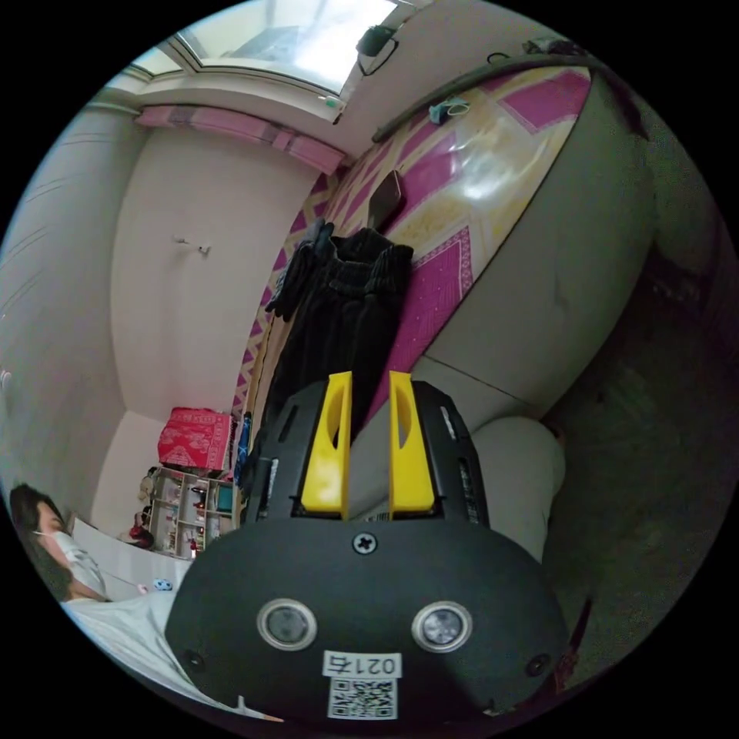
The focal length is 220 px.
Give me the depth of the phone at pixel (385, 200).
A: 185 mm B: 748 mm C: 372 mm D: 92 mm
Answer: C
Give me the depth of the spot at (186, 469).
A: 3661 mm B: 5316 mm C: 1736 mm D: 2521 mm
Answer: D
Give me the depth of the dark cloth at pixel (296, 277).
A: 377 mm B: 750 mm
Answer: B
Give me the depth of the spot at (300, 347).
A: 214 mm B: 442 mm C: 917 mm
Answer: B
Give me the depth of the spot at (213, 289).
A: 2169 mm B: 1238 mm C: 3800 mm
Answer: A
